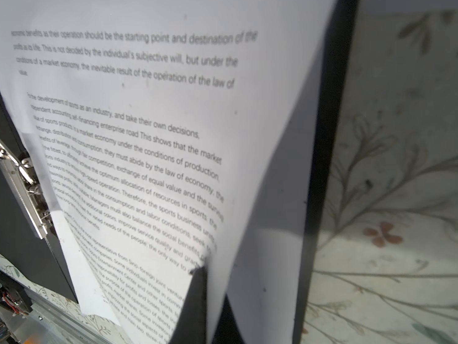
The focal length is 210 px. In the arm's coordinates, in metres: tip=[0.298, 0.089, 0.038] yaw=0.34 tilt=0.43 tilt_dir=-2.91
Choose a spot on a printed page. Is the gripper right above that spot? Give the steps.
Printed page: at (151, 79)
Spot straight below the gripper: (218, 253)
Error right in the image ≈ -0.031 m
Error up in the image ≈ 0.079 m
Image right, in the arm's axes = (cos(yaw), sin(yaw)) = (cos(0.34), sin(0.34)) = (0.943, 0.333)
Image up, in the arm's axes = (-sin(yaw), cos(yaw)) = (-0.333, 0.943)
Move = error right × image right + error up × image up = -0.031 × (0.943, 0.333) + 0.079 × (-0.333, 0.943) = (-0.056, 0.064) m
Target = tip + move = (0.298, 0.089) + (-0.056, 0.064) = (0.242, 0.153) m
Length of the move = √((-0.056)² + 0.064²) = 0.085 m
Lined up (within 0.02 m)? 0.085 ≥ 0.02, so no
